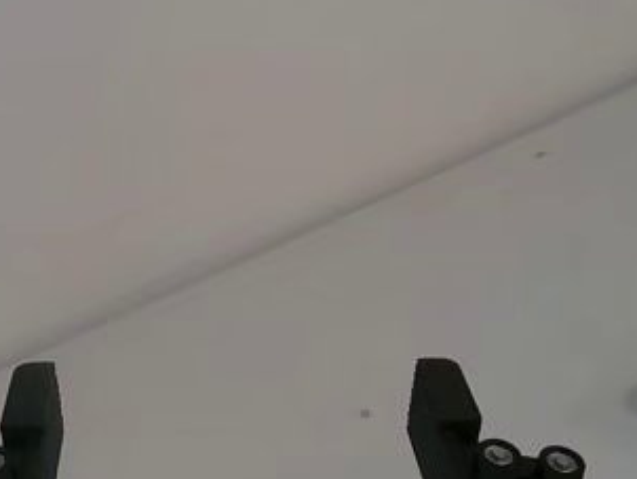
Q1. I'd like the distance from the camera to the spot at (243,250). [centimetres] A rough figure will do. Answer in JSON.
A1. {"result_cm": 55}

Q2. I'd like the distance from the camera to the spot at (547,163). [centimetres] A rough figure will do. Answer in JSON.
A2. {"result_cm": 60}

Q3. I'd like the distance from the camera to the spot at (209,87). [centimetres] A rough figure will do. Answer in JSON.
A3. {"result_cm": 49}

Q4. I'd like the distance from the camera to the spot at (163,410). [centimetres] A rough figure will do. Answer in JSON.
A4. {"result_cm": 42}

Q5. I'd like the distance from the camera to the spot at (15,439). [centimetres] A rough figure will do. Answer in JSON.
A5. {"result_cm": 15}

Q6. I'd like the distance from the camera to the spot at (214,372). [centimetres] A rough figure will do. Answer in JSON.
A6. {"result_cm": 45}

